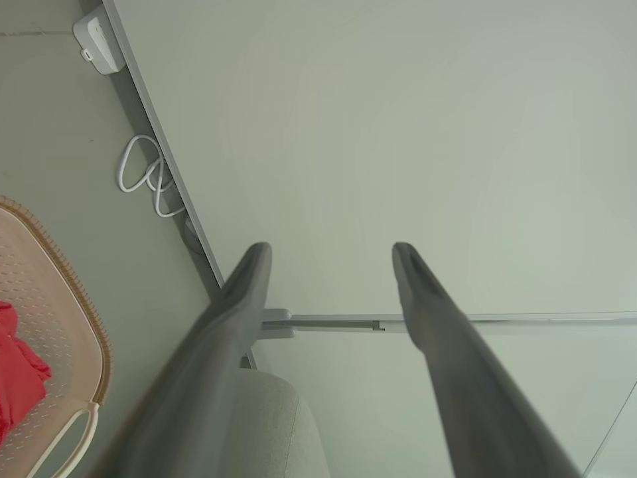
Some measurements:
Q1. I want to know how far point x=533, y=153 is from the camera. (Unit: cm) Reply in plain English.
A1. Its depth is about 58.4 cm.

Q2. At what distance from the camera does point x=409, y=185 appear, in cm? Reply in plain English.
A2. Around 66.5 cm.

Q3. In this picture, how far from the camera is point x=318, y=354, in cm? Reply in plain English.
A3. That's 104.2 cm.

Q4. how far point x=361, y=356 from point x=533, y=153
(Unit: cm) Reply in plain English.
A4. They're about 73.7 cm apart.

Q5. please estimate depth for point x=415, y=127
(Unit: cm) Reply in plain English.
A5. That's 59.4 cm.

